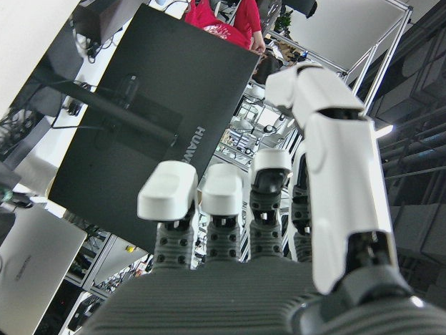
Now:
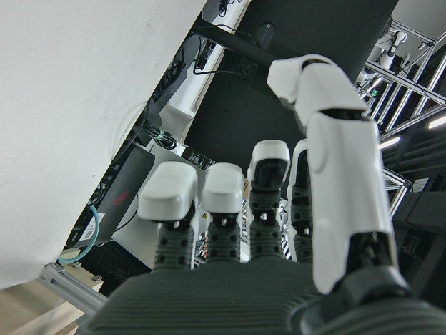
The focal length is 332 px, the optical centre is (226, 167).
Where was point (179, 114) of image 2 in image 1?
[44, 169]
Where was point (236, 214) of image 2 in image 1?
moved
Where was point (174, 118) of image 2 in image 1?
[36, 173]
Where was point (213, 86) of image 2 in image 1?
[75, 142]
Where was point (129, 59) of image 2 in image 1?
out of view
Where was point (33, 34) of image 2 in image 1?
out of view
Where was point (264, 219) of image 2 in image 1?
moved
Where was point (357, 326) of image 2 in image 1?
on the gripper
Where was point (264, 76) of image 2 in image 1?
[130, 130]
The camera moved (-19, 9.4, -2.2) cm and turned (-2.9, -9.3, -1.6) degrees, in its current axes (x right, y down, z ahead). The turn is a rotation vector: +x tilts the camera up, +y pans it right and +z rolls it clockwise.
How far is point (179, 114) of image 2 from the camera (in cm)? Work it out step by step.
Match in image 1: (44, 169)
Lens distortion: small
With the camera's turn undone = (44, 169) rotated by (2.9, 9.3, 1.6) degrees = (109, 149)
Disparity in x = 109 − 179 = -70 px
Pixels from centre = 109 − 226 = -117 px
Depth = (focal length × move right − pixels from centre × move ahead) / disparity = (332 × (-19) − (-117) × (-2.2)) / (-70) = (-6308 − 257.4) / (-70) = -6565.4 / (-70) = 93.8 cm
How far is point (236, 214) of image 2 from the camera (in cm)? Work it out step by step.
Match in image 1: it moved, so can't triangulate
Depth ≈ 16.7 cm
